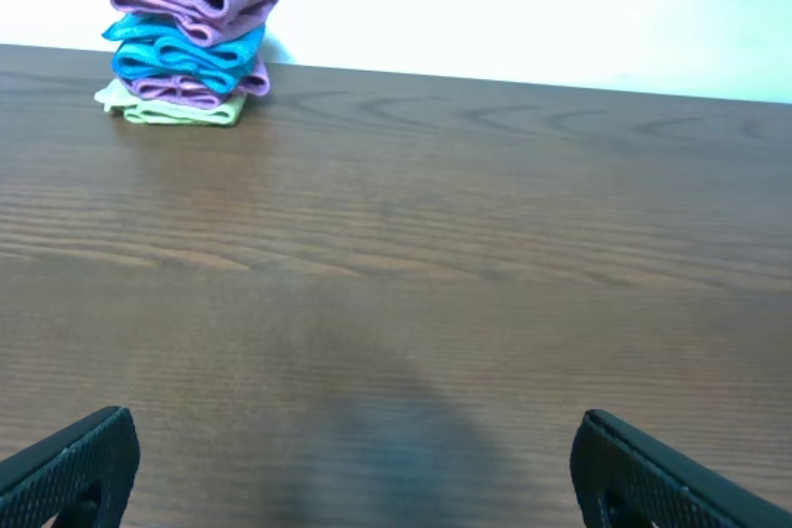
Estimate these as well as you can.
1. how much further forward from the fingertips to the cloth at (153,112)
Around 38.3cm to go.
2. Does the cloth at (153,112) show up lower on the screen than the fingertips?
No.
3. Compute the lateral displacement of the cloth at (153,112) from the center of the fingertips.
Should be 18.3cm left.
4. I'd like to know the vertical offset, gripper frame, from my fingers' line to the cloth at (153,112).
About 0.6cm up.
